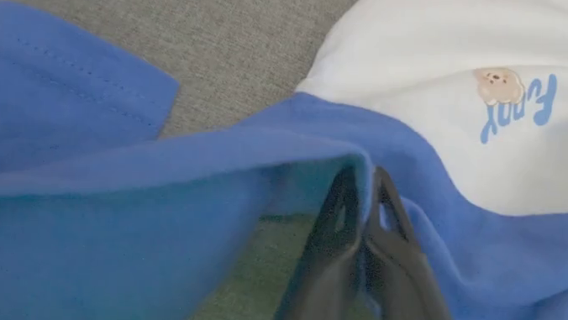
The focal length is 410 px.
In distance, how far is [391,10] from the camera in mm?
169

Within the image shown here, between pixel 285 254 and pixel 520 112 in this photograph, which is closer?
pixel 285 254

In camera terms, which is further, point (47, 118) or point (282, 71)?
point (282, 71)

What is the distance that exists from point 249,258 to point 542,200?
113mm

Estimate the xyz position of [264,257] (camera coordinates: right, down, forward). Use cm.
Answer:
(-0.6, 3.0, 13.1)

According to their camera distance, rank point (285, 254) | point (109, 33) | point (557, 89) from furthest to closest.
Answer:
point (557, 89)
point (109, 33)
point (285, 254)

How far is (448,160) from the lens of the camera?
0.490 ft

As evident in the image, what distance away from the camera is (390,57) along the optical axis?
16.1 centimetres

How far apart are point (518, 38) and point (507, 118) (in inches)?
1.93

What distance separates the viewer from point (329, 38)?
0.157m

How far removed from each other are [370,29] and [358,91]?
0.031m

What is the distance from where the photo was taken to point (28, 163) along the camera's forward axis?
0.123 meters

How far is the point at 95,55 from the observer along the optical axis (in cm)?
14.2

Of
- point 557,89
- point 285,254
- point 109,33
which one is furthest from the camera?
point 557,89

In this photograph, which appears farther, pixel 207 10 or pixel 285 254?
pixel 207 10

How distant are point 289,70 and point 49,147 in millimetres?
82

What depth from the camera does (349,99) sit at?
0.487 feet

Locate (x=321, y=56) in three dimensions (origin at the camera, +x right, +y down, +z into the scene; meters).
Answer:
(0.014, -0.039, 0.153)

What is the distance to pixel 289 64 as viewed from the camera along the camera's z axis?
16.1 cm

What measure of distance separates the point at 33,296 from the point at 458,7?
18.9cm

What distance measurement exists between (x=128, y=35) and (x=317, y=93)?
0.229ft

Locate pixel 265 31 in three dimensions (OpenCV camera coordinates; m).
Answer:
(-0.007, -0.052, 0.166)

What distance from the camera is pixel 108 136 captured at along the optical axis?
0.440 ft
